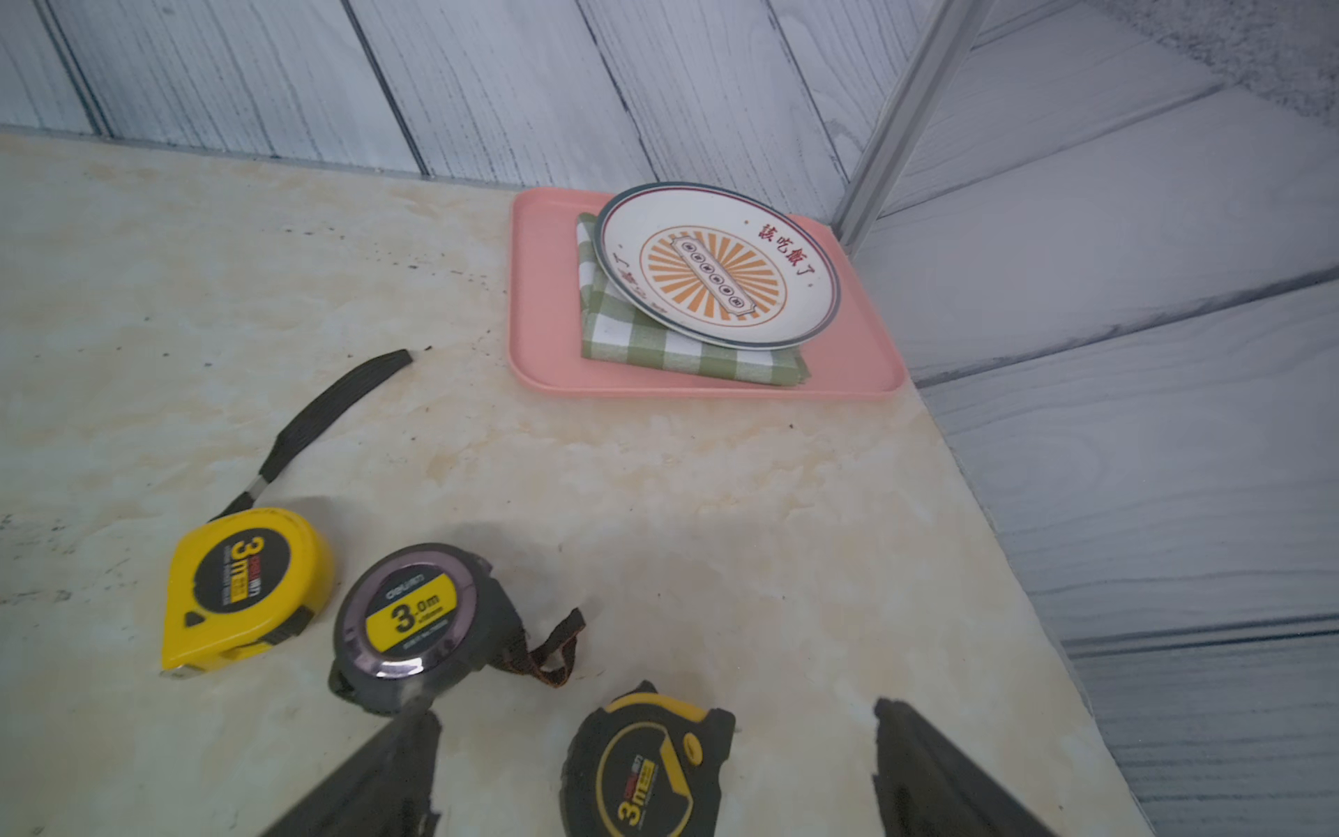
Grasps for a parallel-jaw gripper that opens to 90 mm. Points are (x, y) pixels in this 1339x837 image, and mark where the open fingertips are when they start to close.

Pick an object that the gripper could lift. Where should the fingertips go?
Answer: [[427, 753], [502, 551]]

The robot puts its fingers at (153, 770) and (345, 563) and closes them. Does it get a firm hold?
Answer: No

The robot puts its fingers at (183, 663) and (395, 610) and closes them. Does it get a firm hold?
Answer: No

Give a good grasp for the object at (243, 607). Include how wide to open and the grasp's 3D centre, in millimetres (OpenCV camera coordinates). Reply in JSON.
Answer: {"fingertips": [[151, 615], [361, 561]], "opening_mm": 77, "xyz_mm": [-177, 58, 208]}

